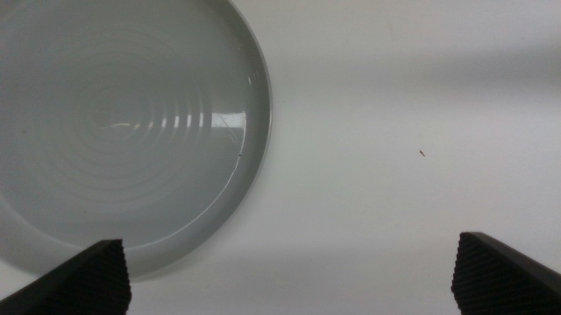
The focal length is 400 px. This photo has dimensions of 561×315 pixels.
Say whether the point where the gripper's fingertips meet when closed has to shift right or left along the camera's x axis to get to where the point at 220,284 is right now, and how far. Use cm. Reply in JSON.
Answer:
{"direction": "left", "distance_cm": 3.9}

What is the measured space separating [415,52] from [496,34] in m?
0.052

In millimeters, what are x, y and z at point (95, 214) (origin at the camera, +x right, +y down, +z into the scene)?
(-105, 33, 233)

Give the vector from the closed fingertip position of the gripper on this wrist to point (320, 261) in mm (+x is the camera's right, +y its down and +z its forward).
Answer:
(20, 28, 115)

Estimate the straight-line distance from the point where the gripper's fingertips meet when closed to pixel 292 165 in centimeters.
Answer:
12.2

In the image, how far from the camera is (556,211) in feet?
0.782

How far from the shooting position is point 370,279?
0.767ft

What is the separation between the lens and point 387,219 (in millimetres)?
237

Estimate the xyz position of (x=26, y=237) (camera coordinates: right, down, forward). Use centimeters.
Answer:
(-14.5, 4.6, 23.2)

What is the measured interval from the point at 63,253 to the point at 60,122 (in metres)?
0.077

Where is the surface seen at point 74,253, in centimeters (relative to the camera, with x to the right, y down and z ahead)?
(-11.7, 5.5, 23.2)

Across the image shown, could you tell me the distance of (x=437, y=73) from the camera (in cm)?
24.4

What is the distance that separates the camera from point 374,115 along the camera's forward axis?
0.791ft

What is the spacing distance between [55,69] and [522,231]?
11.66 inches

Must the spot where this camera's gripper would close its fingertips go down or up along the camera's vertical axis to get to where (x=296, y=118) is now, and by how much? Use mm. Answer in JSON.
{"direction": "up", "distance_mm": 57}

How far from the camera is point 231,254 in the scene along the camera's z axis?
233 millimetres

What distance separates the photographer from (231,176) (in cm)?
23.5

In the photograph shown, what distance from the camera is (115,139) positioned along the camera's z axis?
0.237 meters

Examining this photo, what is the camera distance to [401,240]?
23.6 centimetres

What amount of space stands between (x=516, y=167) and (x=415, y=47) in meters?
0.095

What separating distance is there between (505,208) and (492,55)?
3.70 inches

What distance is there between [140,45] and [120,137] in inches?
2.25
